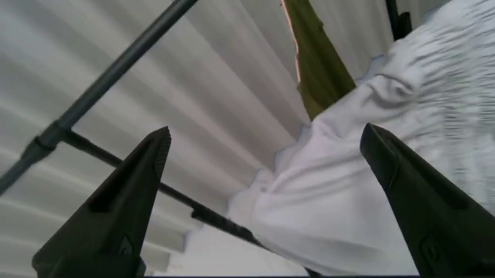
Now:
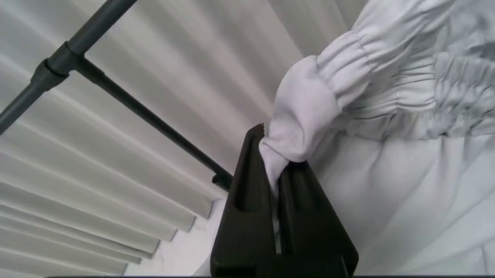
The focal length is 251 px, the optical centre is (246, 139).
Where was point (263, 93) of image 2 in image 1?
[219, 126]
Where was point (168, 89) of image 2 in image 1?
[129, 136]
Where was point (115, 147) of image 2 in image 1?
[78, 201]
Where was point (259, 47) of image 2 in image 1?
[210, 87]
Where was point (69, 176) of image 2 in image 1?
[28, 241]
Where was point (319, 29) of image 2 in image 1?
[260, 66]
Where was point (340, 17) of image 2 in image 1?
[275, 54]
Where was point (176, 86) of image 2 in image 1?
[137, 131]
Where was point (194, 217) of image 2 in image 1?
[168, 256]
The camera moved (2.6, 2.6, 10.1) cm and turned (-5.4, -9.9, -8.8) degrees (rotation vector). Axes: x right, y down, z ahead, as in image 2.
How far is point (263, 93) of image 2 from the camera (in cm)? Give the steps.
Match in image 1: (219, 126)
Lens distortion: small
With the camera's turn undone = (219, 126) rotated by (5.4, 9.9, 8.8) degrees = (266, 102)
Parallax in y = 102 - 93 = 9 px, too small to triangulate
Depth by eye ~ 119.2 cm
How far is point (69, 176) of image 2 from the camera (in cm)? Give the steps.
Match in image 1: (28, 241)
Lens distortion: too large to triangulate
Depth by eye ~ 116.9 cm
